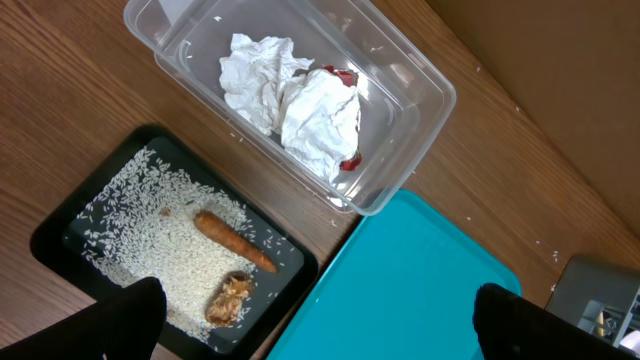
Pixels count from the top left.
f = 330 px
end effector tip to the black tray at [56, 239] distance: 0.401 metres
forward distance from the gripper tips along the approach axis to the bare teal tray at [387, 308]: 0.269 metres
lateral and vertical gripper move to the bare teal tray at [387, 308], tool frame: Right 0.095 metres, down 0.299 metres
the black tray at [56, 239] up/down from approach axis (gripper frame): Down 0.146 metres
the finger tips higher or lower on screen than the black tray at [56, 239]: Lower
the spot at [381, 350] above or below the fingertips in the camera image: Below
